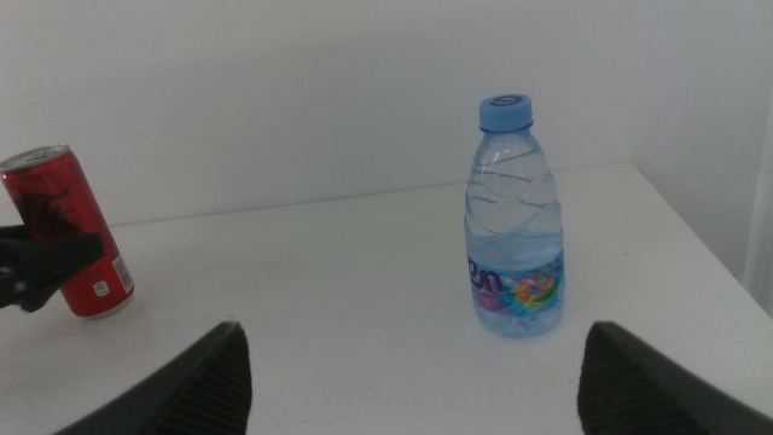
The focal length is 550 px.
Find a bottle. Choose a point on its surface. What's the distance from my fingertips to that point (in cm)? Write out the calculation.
Where the fingertips would meet: at (417, 362), depth ≈ 11.9 cm
Bottle: at (513, 230), depth ≈ 33.4 cm
Ahead = object depth − fingertip depth = 33.4 − 11.9 = 21.5 cm
Right of the fingertips ≈ 7.1 cm
Down from the fingertips ≈ -2.3 cm
Total distance = √(ahead² + right² + down²) = √(21.5² + 7.1² + (-2.3)²) = 22.8 cm
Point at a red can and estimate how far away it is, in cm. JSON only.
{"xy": [44, 179], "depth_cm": 42.3}
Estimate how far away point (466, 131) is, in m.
0.601
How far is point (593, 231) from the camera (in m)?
0.492
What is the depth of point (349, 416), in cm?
34.2
